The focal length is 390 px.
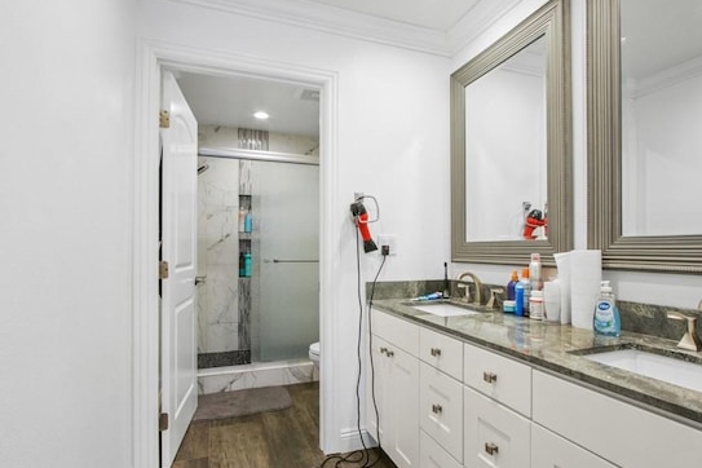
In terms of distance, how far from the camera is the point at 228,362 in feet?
12.4

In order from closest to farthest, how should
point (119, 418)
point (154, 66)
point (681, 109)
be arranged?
point (681, 109) < point (119, 418) < point (154, 66)

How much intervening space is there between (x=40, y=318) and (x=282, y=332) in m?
2.74

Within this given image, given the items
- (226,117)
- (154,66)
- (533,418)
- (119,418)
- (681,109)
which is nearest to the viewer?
(533,418)

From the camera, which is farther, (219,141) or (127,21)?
(219,141)

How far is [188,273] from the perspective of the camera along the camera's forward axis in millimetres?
2406

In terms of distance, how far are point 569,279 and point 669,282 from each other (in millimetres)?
322

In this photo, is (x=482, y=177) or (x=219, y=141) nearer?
(x=482, y=177)

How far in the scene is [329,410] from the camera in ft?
7.07

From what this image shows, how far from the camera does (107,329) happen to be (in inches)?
58.3

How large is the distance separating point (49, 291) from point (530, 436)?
130 centimetres

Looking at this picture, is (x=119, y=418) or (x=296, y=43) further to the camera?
(x=296, y=43)

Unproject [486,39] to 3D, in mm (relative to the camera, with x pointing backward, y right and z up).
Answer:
(-2133, 757, 1077)

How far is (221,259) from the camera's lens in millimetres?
3833

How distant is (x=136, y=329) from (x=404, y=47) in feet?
6.91

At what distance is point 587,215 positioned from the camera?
1.51m

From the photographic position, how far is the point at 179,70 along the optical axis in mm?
2043

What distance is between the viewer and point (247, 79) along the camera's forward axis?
84.6 inches

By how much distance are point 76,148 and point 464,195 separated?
1829mm

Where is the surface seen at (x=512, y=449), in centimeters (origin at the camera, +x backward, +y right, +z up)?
(-110, 47, -63)

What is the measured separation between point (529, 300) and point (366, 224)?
3.06 ft

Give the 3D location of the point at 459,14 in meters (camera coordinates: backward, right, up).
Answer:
(-2.20, 0.62, 1.25)

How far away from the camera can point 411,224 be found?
233 cm
